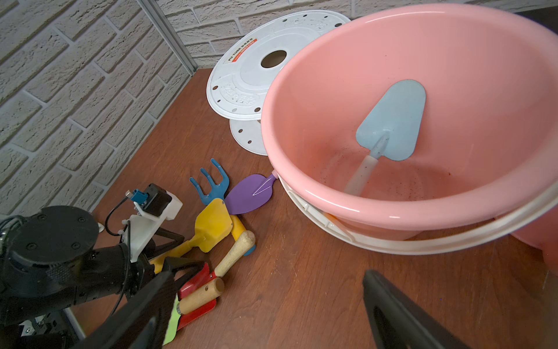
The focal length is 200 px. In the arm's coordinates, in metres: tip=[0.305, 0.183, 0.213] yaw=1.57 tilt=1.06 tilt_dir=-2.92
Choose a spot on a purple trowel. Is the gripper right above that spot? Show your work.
Purple trowel: at (248, 195)
Spot straight below the gripper: (326, 296)
Offset right in the image ≈ -0.122 m
Offset up in the image ≈ 0.153 m
Image right, in the arm's axes = (cos(yaw), sin(yaw)) = (cos(1.57), sin(1.57)) = (0.001, 1.000)
Image up, in the arm's axes = (-sin(yaw), cos(yaw)) = (-1.000, 0.001)
Move = offset right * image right + offset up * image up = -0.122 * (0.001, 1.000) + 0.153 * (-1.000, 0.001) = (-0.153, -0.122) m
New position = tip + move = (0.305, 0.183) + (-0.153, -0.122) = (0.152, 0.061) m
Length of the move = sqrt((-0.153)^2 + (-0.122)^2) = 0.196 m
Lined up (within 0.02 m)? 0.196 >= 0.02, so no
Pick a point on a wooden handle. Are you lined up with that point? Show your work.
Wooden handle: at (210, 291)
Spot straight below the gripper: (326, 296)
Offset right in the image ≈ -0.161 m
Offset up in the image ≈ 0.005 m
Image right, in the arm's axes = (cos(yaw), sin(yaw)) = (cos(1.57), sin(1.57)) = (0.001, 1.000)
Image up, in the arm's axes = (-sin(yaw), cos(yaw)) = (-1.000, 0.001)
Move = offset right * image right + offset up * image up = -0.161 * (0.001, 1.000) + 0.005 * (-1.000, 0.001) = (-0.005, -0.161) m
New position = tip + move = (0.305, 0.183) + (-0.005, -0.161) = (0.300, 0.022) m
Length of the move = sqrt((-0.005)^2 + (-0.161)^2) = 0.161 m
Lined up (within 0.02 m)? 0.161 >= 0.02, so no
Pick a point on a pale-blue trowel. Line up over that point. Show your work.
Pale-blue trowel: at (388, 130)
Spot straight below the gripper: (326, 296)
Offset right in the image ≈ 0.113 m
Offset up in the image ≈ 0.172 m
Image right, in the arm's axes = (cos(yaw), sin(yaw)) = (cos(1.57), sin(1.57)) = (0.001, 1.000)
Image up, in the arm's axes = (-sin(yaw), cos(yaw)) = (-1.000, 0.001)
Move = offset right * image right + offset up * image up = 0.113 * (0.001, 1.000) + 0.172 * (-1.000, 0.001) = (-0.172, 0.113) m
New position = tip + move = (0.305, 0.183) + (-0.172, 0.113) = (0.133, 0.296) m
Length of the move = sqrt((-0.172)^2 + 0.113^2) = 0.206 m
Lined up already (within 0.02 m)? 0.206 >= 0.02, so no
